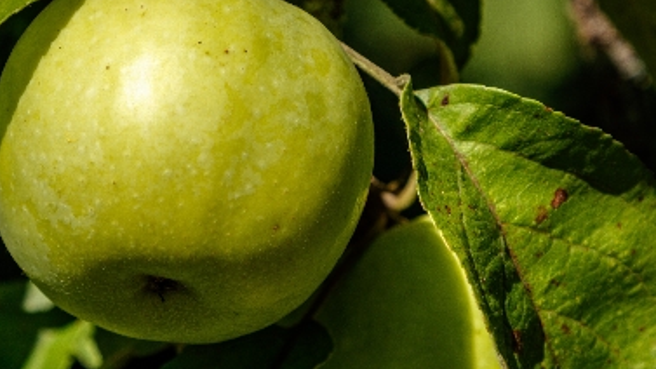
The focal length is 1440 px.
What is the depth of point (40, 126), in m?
0.274
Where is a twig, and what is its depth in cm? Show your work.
Location: (376, 72)
Edge pixels: (341, 46), (402, 89)
Size in pixels = sqrt((402 - 341)**2 + (89 - 46)**2) = 75 px
True size ~ 1.6 cm
Distance from the camera = focal length * true size / size in pixels = 1440 * 1.6 / 75 = 30.7 cm
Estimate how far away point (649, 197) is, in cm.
31.5
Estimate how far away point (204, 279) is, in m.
0.280
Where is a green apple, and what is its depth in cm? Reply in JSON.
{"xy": [176, 154], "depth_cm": 26.6}
